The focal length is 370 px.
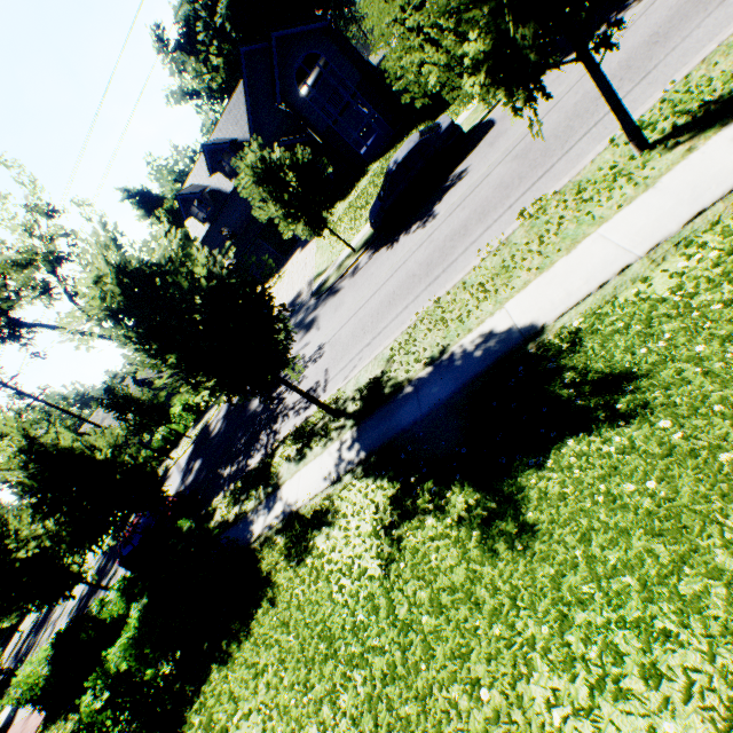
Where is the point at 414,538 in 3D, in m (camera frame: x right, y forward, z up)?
(0.67, 5.16, -2.43)

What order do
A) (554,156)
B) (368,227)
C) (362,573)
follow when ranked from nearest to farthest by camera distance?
(362,573), (554,156), (368,227)

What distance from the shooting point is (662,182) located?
5.33 metres

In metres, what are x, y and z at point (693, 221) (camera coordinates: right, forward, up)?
(4.10, 4.59, 1.81)

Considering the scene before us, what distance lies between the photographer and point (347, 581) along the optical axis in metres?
5.72

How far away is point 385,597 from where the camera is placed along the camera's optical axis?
190 inches

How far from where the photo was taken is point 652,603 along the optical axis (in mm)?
2742

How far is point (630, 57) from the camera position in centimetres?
812

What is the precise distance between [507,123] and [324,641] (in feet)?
47.3

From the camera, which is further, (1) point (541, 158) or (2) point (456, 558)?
(1) point (541, 158)

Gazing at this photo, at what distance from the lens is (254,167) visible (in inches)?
606

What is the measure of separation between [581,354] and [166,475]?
2849 centimetres

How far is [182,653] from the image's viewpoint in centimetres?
796

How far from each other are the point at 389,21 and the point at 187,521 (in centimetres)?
1720

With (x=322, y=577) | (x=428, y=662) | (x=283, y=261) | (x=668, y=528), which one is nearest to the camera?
(x=668, y=528)

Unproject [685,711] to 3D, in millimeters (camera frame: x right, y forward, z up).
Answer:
(2024, 2326, -2192)

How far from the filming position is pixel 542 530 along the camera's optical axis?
3.71m

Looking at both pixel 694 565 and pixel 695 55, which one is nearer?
pixel 694 565

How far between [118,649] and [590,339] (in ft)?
34.9

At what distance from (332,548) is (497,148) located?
39.3 ft

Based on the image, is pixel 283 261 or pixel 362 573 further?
pixel 283 261

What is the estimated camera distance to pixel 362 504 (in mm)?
6676

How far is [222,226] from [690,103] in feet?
115
